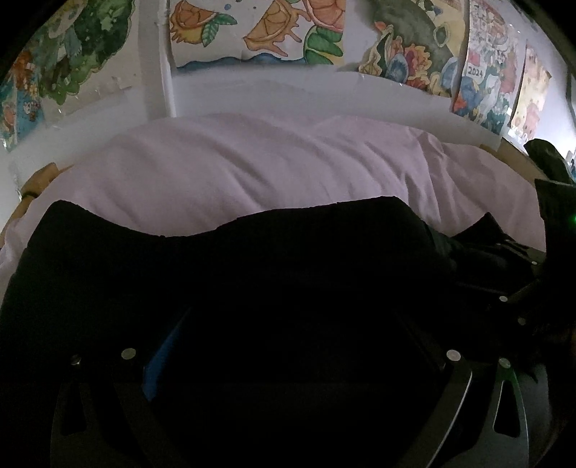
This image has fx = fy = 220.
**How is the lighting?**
The background is fairly bright, but the foreground is so dark that much of its detail is lost.

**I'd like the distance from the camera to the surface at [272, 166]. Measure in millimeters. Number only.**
182

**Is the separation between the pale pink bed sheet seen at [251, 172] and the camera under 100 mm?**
No.

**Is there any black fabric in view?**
Yes, a large piece.

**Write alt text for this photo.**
Black fabric lies in folds on a pale pink cloth, with colorful illustrated pictures behind it and dark gripper parts at the edge.

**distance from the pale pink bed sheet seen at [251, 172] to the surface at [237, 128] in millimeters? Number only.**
86

